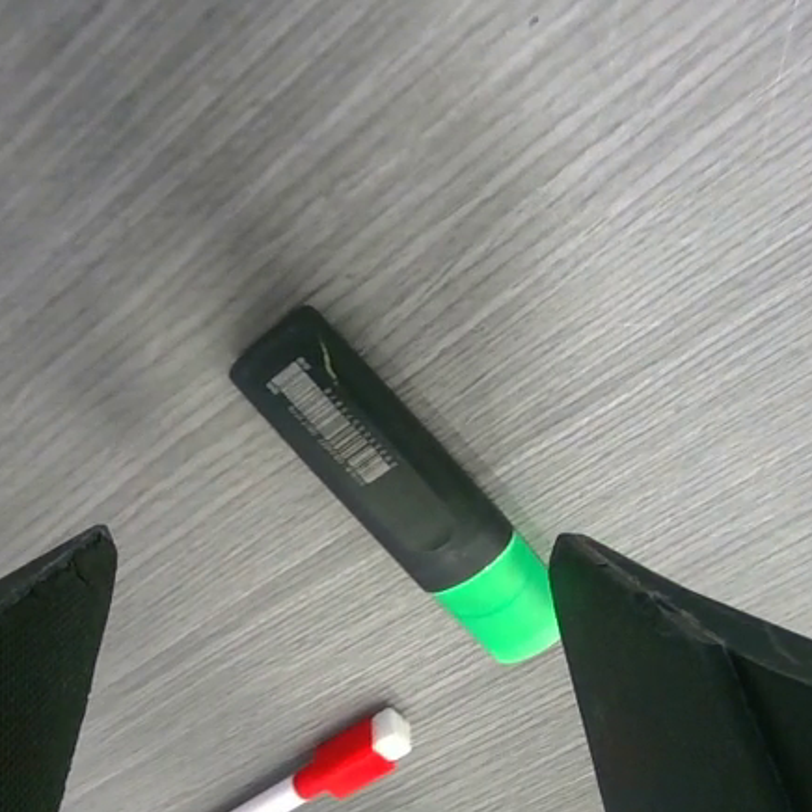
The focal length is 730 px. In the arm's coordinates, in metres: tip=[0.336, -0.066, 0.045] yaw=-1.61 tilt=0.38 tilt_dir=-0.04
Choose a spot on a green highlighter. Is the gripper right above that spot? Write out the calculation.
Green highlighter: at (302, 373)
Spot straight below the gripper: (340, 492)
Error right in the image ~ -0.007 m
Error up in the image ~ 0.028 m
Image right, in the arm's axes = (cos(yaw), sin(yaw)) = (cos(-1.61), sin(-1.61)) = (-0.039, -0.999)
Image up, in the arm's axes = (-sin(yaw), cos(yaw)) = (0.999, -0.039)
Move = error right * image right + error up * image up = -0.007 * (-0.039, -0.999) + 0.028 * (0.999, -0.039) = (0.028, 0.006) m
Goal = tip + move = (0.336, -0.066) + (0.028, 0.006) = (0.364, -0.060) m
Length of the move = sqrt(0.028**2 + 0.006**2) = 0.029 m
Lined up (within 0.02 m)? 0.029 >= 0.02, so no
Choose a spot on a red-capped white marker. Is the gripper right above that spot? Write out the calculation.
Red-capped white marker: at (364, 753)
Spot straight below the gripper: (340, 492)
Error right in the image ~ 0.007 m
Error up in the image ~ -0.092 m
Image right, in the arm's axes = (cos(yaw), sin(yaw)) = (cos(-1.61), sin(-1.61)) = (-0.039, -0.999)
Image up, in the arm's axes = (-sin(yaw), cos(yaw)) = (0.999, -0.039)
Move = error right * image right + error up * image up = 0.007 * (-0.039, -0.999) + (-0.092) * (0.999, -0.039) = (-0.092, -0.003) m
Goal = tip + move = (0.336, -0.066) + (-0.092, -0.003) = (0.244, -0.069) m
Length of the move = sqrt((-0.092)**2 + (-0.003)**2) = 0.092 m
Lined up (within 0.02 m)? 0.092 >= 0.02, so no
